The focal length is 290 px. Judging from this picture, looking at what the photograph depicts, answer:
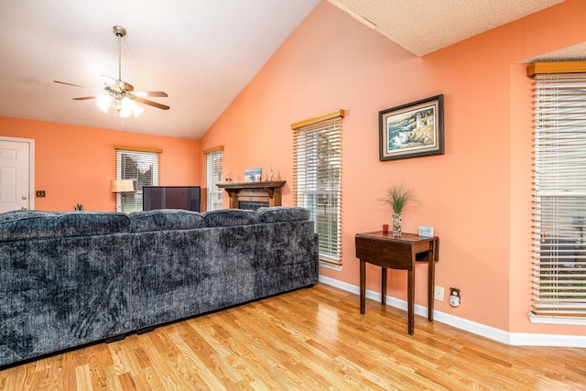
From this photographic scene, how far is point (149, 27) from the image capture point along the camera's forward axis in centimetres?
372

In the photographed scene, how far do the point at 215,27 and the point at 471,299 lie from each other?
4341mm

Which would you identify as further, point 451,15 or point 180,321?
point 180,321

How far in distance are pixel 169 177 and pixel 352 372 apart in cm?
587

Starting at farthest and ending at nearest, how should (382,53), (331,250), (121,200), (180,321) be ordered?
(121,200), (331,250), (382,53), (180,321)

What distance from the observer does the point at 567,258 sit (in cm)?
210

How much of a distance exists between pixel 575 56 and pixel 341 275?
9.08ft

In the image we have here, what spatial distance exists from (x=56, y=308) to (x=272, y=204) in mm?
2887

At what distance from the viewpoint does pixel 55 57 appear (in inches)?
153

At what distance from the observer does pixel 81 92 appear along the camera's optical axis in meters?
4.61

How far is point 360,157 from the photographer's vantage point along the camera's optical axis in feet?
10.5

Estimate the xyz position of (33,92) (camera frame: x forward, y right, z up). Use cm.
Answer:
(441, -400, 158)

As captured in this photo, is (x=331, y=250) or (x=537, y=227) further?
(x=331, y=250)

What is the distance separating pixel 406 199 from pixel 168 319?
2.37m

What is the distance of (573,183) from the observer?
81.8 inches

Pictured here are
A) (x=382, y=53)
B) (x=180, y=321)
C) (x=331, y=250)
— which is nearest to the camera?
(x=180, y=321)

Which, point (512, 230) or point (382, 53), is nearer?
point (512, 230)

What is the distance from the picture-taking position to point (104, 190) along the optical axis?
5.64 meters

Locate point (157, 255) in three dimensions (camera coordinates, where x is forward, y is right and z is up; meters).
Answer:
(2.28, -1.08, -0.48)

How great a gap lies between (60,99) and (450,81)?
5601mm

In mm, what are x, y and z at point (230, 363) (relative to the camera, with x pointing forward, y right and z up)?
(1854, -407, -1088)

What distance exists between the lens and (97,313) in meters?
2.03

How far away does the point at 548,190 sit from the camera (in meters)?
2.12
